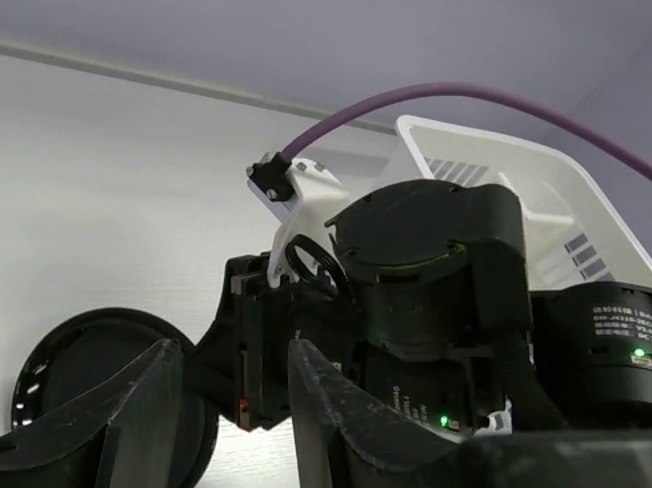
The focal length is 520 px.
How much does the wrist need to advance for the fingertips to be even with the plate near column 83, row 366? 13.4 centimeters ahead.
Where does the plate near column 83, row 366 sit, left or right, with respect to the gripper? The plate near column 83, row 366? left.
